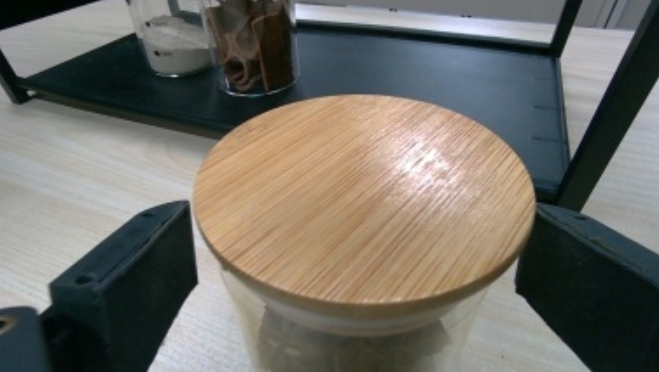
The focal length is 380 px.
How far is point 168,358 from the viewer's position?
0.13 m

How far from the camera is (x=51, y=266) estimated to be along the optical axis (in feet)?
0.55

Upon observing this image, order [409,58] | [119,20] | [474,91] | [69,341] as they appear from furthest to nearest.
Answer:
[119,20]
[409,58]
[474,91]
[69,341]

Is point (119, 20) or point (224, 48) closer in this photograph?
point (224, 48)

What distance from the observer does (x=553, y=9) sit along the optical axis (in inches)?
54.76

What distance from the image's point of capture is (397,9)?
1.58m

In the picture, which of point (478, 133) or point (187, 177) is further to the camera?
point (187, 177)

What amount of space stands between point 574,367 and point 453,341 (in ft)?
0.28

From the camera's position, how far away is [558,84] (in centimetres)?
26.8

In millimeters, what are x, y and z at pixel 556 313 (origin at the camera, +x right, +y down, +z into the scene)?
(49, 28, 83)

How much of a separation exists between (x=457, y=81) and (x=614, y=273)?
23.4 centimetres

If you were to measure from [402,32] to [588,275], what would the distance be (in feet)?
1.04

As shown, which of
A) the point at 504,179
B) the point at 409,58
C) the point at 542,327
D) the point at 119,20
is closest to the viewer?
the point at 504,179

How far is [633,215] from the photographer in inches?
7.38

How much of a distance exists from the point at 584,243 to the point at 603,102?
0.10 metres

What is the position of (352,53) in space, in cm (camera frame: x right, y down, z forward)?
(1.9, -11.4, 32.7)

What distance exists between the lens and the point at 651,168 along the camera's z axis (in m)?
0.21

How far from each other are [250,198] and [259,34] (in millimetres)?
204

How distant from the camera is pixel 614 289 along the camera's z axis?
0.07 m

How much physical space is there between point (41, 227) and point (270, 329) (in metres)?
0.18

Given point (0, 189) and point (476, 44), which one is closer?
point (0, 189)

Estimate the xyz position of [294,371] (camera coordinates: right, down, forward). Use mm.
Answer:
(-7, 39, 79)

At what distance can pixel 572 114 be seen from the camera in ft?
0.87
